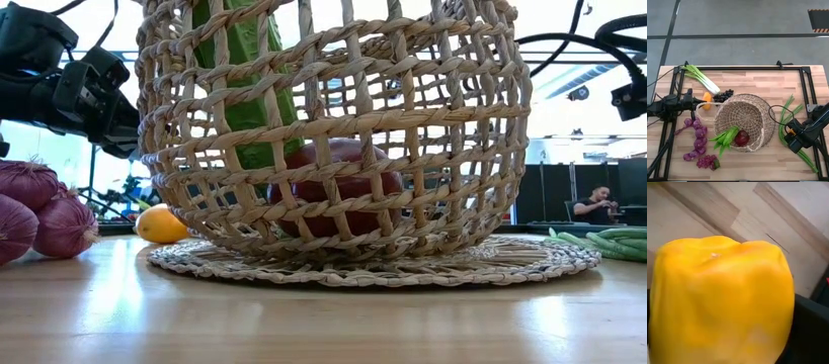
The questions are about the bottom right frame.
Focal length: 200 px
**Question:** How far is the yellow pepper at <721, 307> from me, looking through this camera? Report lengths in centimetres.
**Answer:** Somewhere near 7.4 centimetres.

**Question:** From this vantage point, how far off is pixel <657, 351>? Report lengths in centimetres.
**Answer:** About 7.7 centimetres from the camera.

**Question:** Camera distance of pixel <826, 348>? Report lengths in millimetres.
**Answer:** I'd say 77 millimetres.

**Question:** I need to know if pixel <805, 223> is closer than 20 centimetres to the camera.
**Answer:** Yep.

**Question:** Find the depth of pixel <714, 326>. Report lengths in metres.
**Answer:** I'd say 0.075 metres.

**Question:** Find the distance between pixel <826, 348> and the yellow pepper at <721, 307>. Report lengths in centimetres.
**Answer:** Roughly 3.9 centimetres in a straight line.

